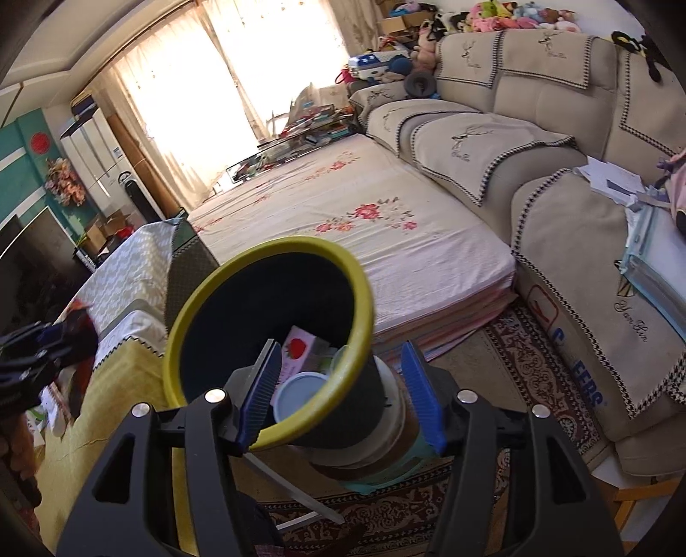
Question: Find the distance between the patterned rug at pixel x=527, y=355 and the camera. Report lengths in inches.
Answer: 26.8

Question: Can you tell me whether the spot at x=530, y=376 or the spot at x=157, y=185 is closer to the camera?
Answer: spot at x=530, y=376

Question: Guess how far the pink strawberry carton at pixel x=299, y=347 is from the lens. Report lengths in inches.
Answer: 13.9

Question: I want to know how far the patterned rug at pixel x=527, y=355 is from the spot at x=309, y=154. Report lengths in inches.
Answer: 84.9

